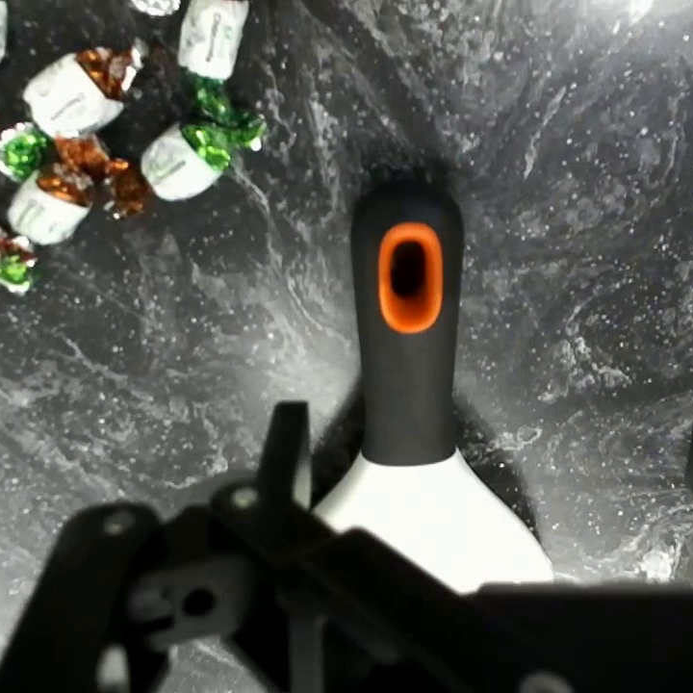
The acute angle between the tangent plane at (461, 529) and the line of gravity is 76 degrees.
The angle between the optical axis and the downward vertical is 33 degrees.
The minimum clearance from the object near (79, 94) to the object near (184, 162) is 1.2 centimetres.
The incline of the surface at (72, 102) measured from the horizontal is 3 degrees.
